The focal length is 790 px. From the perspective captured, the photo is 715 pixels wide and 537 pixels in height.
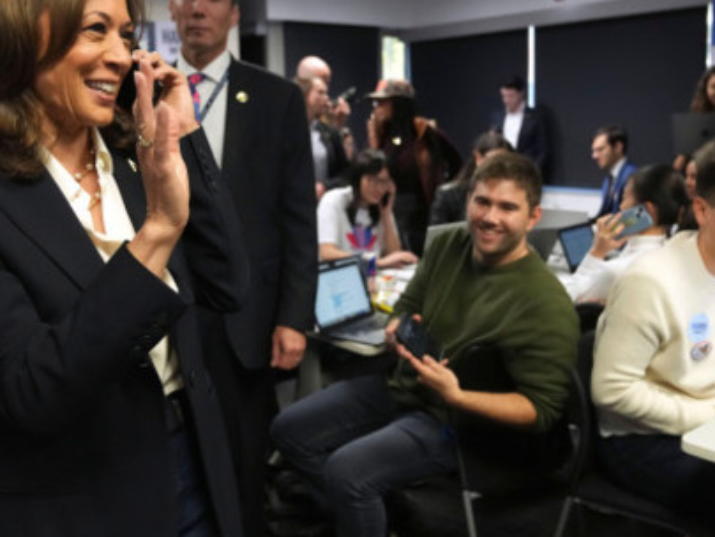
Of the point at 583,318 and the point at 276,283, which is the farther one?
the point at 583,318

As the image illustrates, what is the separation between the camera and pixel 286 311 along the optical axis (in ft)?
7.01

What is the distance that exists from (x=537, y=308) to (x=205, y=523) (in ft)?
4.06

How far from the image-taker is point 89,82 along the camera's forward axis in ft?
3.21

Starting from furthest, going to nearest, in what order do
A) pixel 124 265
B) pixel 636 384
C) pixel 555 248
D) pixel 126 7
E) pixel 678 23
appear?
pixel 678 23
pixel 555 248
pixel 636 384
pixel 126 7
pixel 124 265

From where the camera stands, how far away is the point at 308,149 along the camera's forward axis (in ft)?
7.10

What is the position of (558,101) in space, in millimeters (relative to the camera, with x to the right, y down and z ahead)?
(2079, -1724, 8128)

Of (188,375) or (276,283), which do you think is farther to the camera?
(276,283)

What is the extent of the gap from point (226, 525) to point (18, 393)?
0.42 meters

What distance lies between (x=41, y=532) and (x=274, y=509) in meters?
2.02

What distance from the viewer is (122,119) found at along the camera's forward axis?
1.14m

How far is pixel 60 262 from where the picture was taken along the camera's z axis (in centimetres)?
94

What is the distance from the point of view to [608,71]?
301 inches

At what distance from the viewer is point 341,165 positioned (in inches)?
205

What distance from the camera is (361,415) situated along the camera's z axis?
254 cm

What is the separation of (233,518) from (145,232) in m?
0.49

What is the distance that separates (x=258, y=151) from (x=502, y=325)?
0.80 metres

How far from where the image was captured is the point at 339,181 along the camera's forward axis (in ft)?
13.4

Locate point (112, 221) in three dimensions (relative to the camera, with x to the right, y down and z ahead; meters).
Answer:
(-0.33, -0.06, 1.07)

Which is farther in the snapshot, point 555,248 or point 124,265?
point 555,248

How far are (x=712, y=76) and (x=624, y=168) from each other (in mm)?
1136

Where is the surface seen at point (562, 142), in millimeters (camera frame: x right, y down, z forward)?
(2112, -1302, 8121)

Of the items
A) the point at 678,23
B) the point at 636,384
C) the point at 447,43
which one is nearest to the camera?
the point at 636,384
